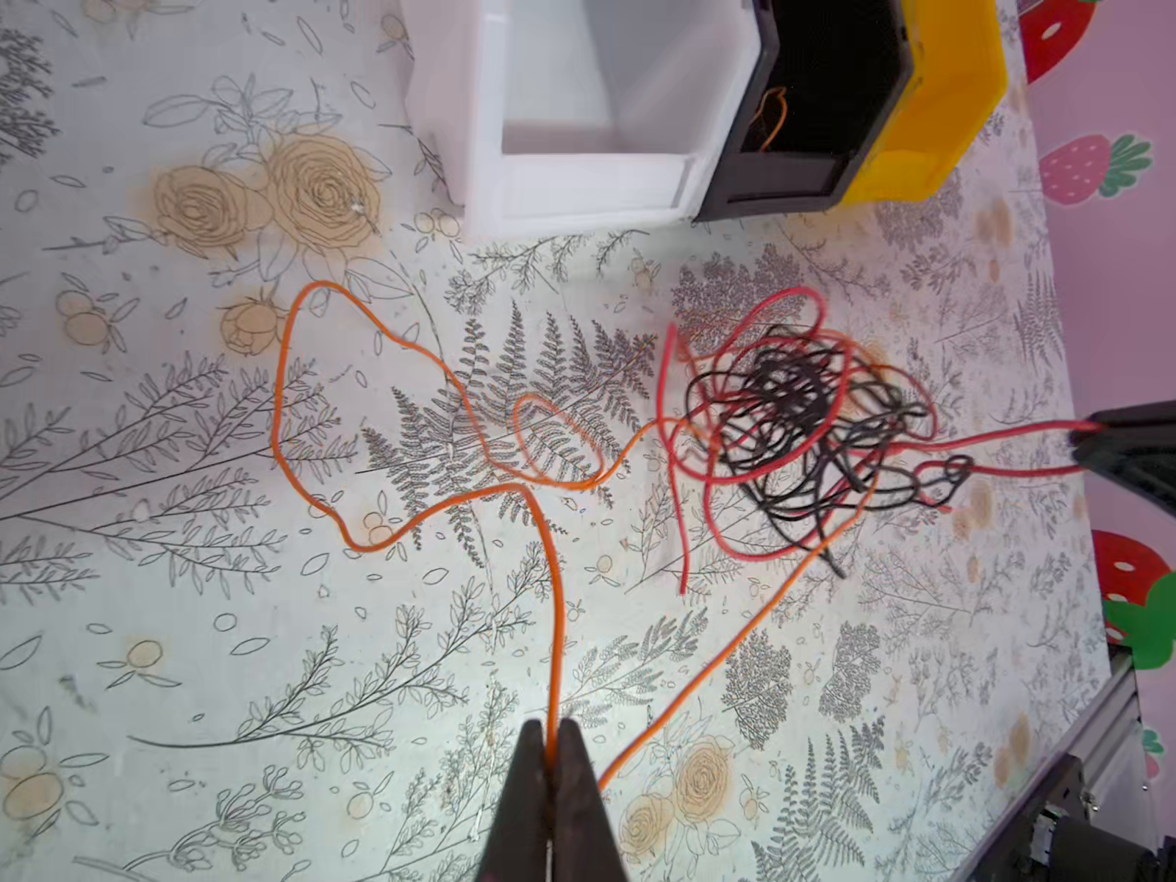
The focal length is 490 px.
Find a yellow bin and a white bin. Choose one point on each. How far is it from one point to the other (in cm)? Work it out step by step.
Yellow bin: at (957, 87), depth ~ 31.5 cm
White bin: at (569, 102), depth ~ 24.6 cm
Difference across the image ~ 25.6 cm
Depth difference = 31.5 - 24.6 = 6.9 cm
Total distance = sqrt(difference across the image**2 + depth difference**2) = sqrt(25.6**2 + 6.9**2) = 26.5 cm
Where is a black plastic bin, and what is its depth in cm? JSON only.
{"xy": [834, 53], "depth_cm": 26.1}
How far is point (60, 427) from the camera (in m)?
0.151
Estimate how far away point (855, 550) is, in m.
0.339
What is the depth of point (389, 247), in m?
0.200
